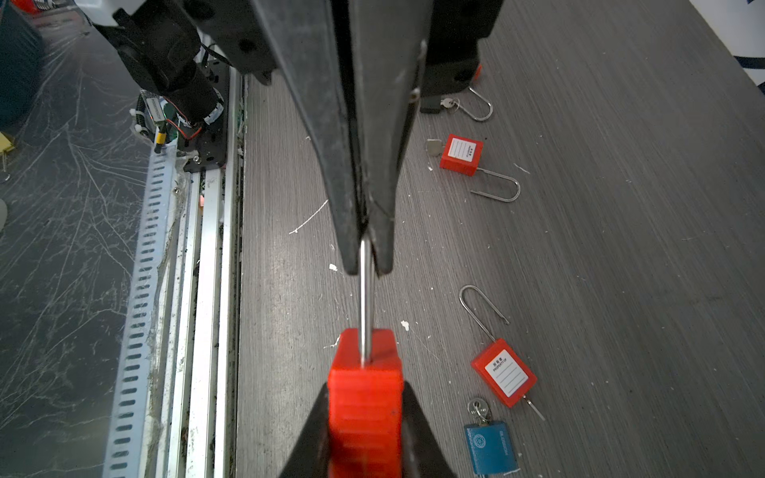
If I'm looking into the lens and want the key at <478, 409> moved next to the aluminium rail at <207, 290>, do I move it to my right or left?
right
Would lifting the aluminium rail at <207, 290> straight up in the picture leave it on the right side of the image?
no
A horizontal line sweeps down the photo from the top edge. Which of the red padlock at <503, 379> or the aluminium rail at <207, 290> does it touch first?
the aluminium rail
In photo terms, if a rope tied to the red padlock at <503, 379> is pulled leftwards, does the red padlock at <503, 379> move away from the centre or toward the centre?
toward the centre
